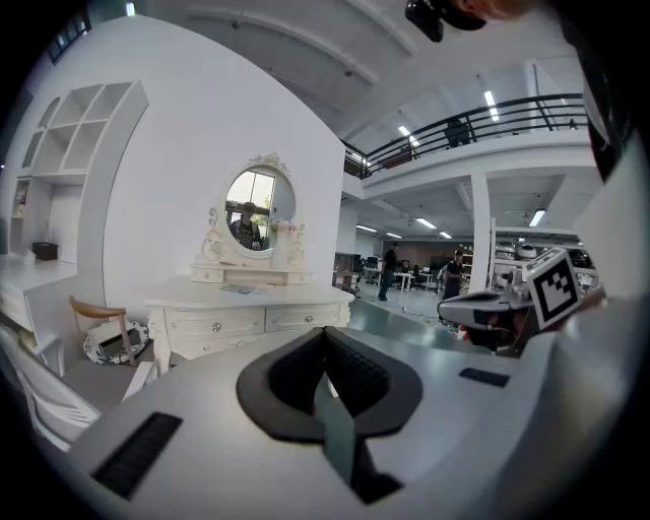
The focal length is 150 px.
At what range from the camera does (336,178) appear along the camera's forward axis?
4.095 feet

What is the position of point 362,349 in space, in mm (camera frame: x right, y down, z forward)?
(21, 52, 76)

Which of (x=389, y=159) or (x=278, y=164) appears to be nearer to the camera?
(x=278, y=164)

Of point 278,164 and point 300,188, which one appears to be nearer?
point 278,164

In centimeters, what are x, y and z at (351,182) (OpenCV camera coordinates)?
(64.2, -170.5, 325.7)

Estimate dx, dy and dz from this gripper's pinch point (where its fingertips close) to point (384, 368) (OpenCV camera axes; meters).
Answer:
(0.020, -0.002, -0.052)

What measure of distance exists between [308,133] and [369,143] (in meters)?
3.213

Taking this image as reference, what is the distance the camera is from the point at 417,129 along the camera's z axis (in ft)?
7.588

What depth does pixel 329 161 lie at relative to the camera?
1182 millimetres

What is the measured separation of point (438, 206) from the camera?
350.3cm

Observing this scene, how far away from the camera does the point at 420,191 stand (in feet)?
9.727

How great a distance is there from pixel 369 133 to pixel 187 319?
14.756ft

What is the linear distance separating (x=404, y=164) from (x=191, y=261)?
3.283m

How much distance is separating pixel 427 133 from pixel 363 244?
11.322 feet

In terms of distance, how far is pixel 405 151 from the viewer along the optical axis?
2.611 m

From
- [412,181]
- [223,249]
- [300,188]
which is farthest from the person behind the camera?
[412,181]

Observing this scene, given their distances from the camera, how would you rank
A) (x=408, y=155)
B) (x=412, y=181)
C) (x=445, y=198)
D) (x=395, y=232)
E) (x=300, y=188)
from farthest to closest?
(x=395, y=232) > (x=445, y=198) > (x=408, y=155) > (x=412, y=181) > (x=300, y=188)

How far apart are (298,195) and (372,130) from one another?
3472mm

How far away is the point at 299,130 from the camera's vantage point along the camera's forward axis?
3.230 ft

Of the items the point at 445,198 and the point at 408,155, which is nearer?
the point at 408,155

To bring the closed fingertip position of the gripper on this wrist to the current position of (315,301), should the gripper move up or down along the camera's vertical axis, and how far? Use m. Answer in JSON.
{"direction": "down", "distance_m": 0.157}

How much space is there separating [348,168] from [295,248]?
3.308 meters

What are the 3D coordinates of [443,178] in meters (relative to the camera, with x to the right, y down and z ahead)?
(1.774, -1.171, 1.783)

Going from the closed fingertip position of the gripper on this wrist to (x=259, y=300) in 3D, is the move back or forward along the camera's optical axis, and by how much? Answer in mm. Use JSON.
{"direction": "forward", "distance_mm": 486}

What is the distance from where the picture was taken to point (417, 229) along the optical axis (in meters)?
5.113

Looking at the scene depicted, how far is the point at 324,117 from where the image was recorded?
2.997 m

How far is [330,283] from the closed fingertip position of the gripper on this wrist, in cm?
119.0
